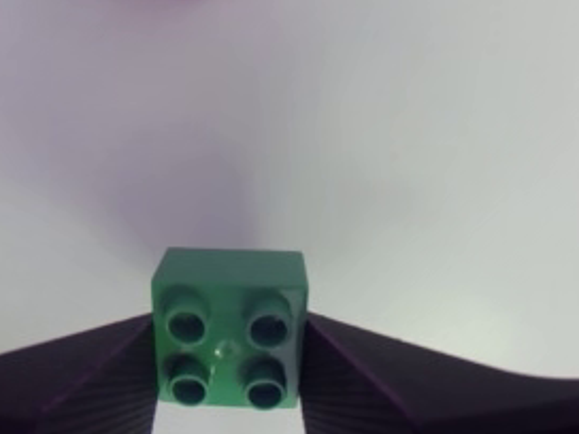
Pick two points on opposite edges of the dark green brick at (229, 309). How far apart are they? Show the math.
Actual span: about 3.5 cm
Edges: (226, 406), (231, 249)
Apparent span = sqrt((231 - 226)^2 + (406 - 249)^2) = 157 px
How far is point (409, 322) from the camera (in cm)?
13.7
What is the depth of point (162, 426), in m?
0.15
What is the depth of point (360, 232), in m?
0.13
